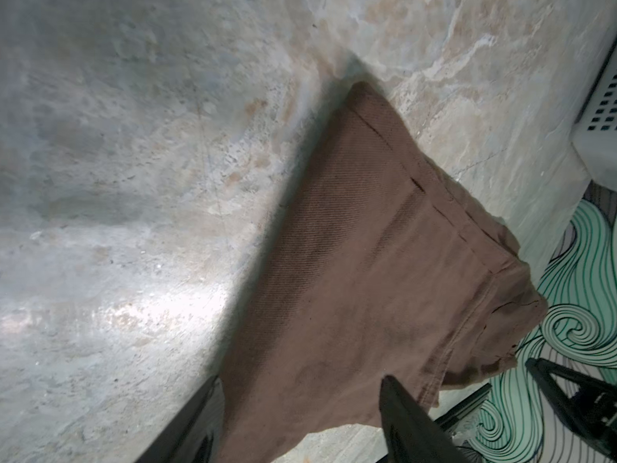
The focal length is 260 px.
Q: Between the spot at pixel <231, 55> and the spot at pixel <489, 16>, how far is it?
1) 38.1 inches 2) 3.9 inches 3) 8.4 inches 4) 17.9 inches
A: 3) 8.4 inches
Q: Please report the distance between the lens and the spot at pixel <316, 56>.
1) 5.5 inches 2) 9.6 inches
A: 1) 5.5 inches
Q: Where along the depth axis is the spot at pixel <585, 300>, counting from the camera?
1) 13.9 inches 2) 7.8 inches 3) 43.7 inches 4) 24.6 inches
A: 4) 24.6 inches
